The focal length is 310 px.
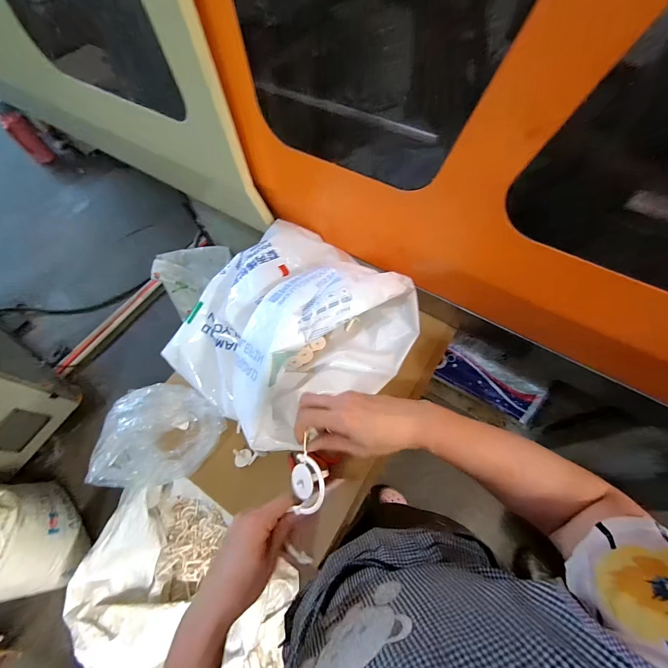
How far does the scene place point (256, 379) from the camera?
0.488m

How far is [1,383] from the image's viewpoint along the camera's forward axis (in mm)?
1021

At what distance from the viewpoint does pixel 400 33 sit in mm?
1385

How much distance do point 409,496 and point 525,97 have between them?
4.052ft

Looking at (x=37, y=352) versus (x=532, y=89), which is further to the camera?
(x=37, y=352)

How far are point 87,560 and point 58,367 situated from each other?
88.6cm

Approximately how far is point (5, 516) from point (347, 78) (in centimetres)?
222.7

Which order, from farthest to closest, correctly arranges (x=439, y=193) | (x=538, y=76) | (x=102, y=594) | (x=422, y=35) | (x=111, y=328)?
1. (x=111, y=328)
2. (x=422, y=35)
3. (x=102, y=594)
4. (x=439, y=193)
5. (x=538, y=76)

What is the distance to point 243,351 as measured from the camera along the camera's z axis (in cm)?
51.8

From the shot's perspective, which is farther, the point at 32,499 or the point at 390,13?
the point at 390,13

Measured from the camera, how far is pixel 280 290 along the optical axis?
53.7 centimetres

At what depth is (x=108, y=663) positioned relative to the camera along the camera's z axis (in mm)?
926

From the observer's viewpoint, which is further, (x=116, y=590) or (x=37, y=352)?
(x=37, y=352)

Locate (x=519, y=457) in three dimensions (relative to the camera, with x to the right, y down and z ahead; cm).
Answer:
(19.5, 13.0, 33.0)

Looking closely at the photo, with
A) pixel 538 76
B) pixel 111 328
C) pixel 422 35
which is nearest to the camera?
pixel 538 76

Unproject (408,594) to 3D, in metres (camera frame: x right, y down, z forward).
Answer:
(0.068, 0.239, 0.289)

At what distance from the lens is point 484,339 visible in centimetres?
116.3

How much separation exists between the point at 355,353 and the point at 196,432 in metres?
0.364

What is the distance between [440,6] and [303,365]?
1525 millimetres

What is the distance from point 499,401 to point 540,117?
1.026m

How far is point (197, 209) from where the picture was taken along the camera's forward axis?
1.288 meters

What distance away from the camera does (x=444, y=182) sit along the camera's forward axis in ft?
1.389

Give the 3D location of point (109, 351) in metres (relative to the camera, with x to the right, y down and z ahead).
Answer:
(-1.100, 0.088, 1.541)
